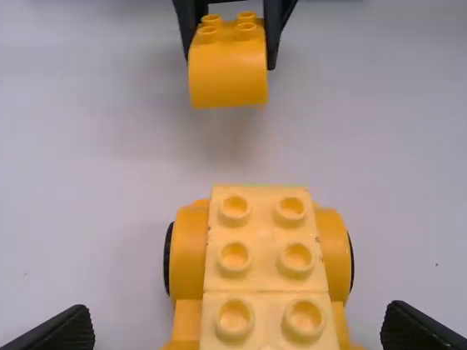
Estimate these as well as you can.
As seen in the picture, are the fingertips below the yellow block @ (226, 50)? yes
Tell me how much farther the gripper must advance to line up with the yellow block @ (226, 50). 76mm
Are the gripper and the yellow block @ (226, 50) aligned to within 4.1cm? no
